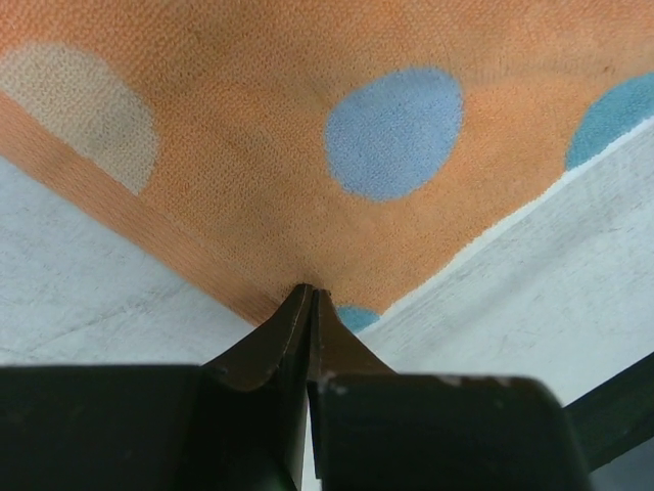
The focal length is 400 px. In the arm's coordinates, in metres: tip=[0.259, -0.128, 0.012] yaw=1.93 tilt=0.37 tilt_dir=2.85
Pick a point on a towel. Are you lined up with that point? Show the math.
Towel: pixel (276, 145)
Where the gripper would land: (310, 292)
Offset right in the image ≈ -0.008 m
Offset up in the image ≈ 0.058 m
Image right, in the arm's axes = (cos(yaw), sin(yaw)) = (cos(1.93), sin(1.93)) = (-0.352, 0.936)
Image up, in the arm's axes = (-sin(yaw), cos(yaw)) = (-0.936, -0.352)
Move = offset right × image right + offset up × image up = -0.008 × (-0.352, 0.936) + 0.058 × (-0.936, -0.352) = (-0.051, -0.028) m
Goal = tip + move = (0.259, -0.128) + (-0.051, -0.028) = (0.208, -0.156) m
Length of the move = √((-0.051)² + (-0.028)²) = 0.058 m
Lined up (within 0.02 m)? 0.058 ≥ 0.02, so no
